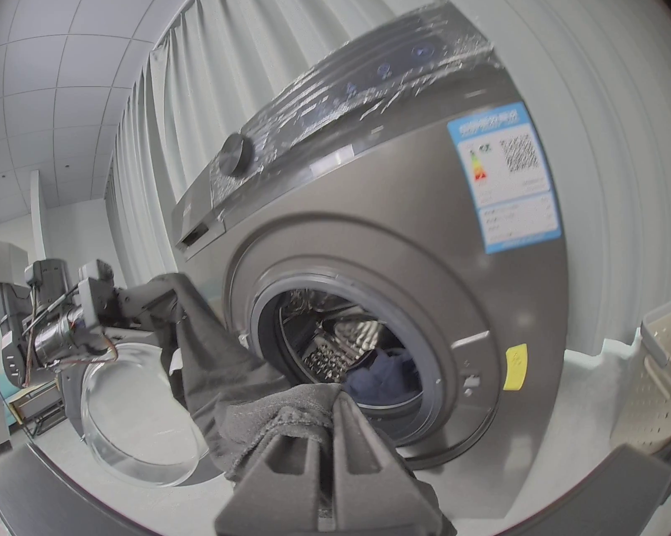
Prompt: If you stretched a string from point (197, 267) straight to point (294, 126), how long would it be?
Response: As the crow flies, point (197, 267) to point (294, 126) is 0.333m.

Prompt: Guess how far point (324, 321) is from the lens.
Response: From where the picture was taken, point (324, 321) is about 0.675m away.

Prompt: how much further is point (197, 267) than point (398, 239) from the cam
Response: How much farther point (197, 267) is than point (398, 239) from the camera: 0.190m.

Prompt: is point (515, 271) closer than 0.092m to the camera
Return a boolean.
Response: False

